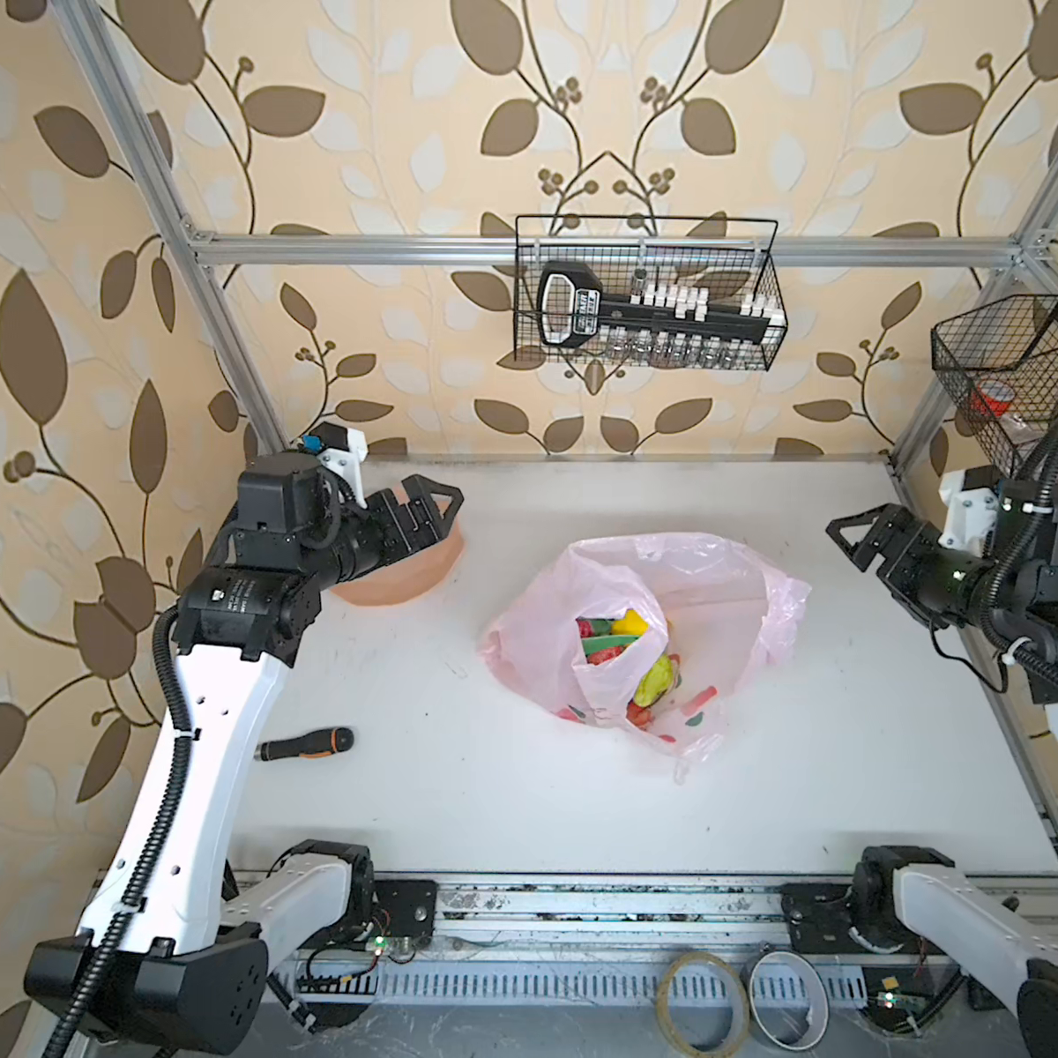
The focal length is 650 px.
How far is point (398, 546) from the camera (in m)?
0.599
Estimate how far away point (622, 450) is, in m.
1.258
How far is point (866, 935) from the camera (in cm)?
72.1
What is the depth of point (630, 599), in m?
0.642
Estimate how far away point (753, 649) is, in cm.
69.0
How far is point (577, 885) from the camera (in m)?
0.785
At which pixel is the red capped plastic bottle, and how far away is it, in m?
(997, 394), 0.893 m
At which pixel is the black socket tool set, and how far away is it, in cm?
(722, 333), 86.6 cm
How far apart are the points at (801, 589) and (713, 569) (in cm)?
12.9
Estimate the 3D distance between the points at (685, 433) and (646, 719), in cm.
56.1
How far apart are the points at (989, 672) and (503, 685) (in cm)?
75.0
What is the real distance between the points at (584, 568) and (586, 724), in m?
0.291
